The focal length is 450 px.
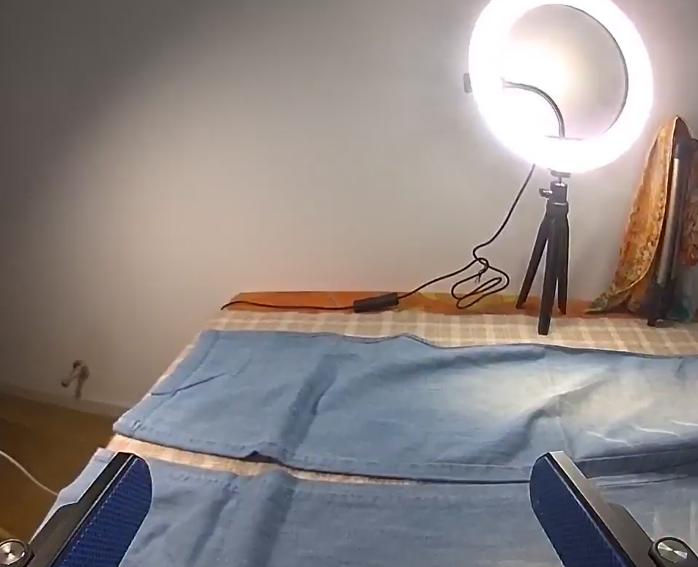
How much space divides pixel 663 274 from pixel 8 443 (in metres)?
1.201

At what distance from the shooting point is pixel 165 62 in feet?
1.678

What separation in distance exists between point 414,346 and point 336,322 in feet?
0.343

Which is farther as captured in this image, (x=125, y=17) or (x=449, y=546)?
(x=125, y=17)

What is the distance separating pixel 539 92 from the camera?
45.0cm

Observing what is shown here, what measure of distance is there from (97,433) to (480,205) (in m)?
0.803

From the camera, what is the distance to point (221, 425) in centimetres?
36.0

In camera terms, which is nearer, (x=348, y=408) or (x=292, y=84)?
(x=348, y=408)

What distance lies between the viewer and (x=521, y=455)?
34.3 centimetres

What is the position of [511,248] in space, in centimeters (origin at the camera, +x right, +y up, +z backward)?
(21.8, 5.0, -58.0)

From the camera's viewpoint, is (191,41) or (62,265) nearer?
(191,41)

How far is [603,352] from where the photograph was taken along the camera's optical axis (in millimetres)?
499

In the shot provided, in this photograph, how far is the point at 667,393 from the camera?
0.426m

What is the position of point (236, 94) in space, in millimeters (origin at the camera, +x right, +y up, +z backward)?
(-141, 242, -527)

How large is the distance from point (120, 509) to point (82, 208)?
68.0cm

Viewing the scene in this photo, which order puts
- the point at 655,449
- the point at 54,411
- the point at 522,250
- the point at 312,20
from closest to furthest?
the point at 655,449, the point at 312,20, the point at 522,250, the point at 54,411

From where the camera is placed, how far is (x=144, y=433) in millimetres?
343

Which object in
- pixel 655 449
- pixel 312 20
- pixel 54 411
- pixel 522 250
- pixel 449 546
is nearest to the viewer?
pixel 449 546

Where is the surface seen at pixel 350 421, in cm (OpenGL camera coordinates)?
(0.1, -11.9, -37.6)

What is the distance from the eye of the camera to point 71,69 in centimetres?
51.6

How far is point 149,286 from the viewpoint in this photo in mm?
676

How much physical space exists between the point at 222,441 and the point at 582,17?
58.6 cm

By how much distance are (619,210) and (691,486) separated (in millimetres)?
387
